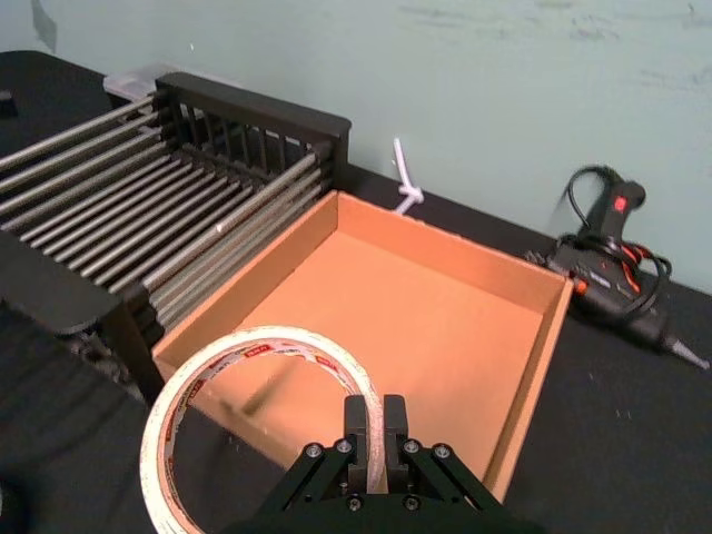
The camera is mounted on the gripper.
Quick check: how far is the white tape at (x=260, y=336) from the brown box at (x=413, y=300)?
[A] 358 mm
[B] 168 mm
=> [B]
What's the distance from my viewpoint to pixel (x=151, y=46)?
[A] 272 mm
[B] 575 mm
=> [B]
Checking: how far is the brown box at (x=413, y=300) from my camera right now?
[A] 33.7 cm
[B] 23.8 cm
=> [A]
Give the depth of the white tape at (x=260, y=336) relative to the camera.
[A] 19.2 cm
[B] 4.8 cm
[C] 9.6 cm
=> [A]
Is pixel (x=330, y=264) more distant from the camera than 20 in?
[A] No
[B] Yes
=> [A]
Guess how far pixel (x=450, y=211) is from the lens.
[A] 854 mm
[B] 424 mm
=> [B]
